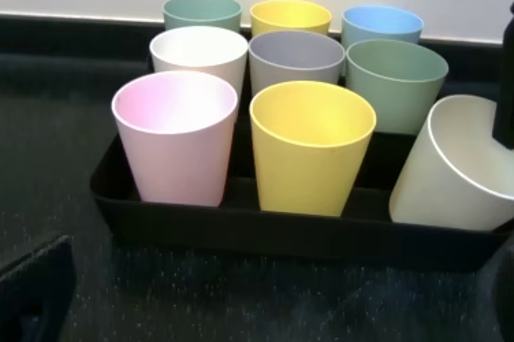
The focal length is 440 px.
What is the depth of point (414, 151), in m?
0.269
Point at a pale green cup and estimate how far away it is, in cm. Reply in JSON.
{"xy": [414, 69], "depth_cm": 36.3}
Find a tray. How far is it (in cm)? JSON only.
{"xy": [357, 237], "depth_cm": 26.3}
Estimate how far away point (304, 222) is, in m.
0.259
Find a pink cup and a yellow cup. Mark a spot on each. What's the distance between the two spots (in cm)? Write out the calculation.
Pink cup: at (175, 115), depth ≈ 29.7 cm
Yellow cup: at (315, 118), depth ≈ 30.9 cm
Offset in the image plane ≈ 9.5 cm
Depth offset = 30.9 − 29.7 = 1.2 cm
Distance = √(offset in the image plane² + depth offset²) = √(9.5² + 1.2²) = 9.6 cm
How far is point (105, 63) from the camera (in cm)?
50.5
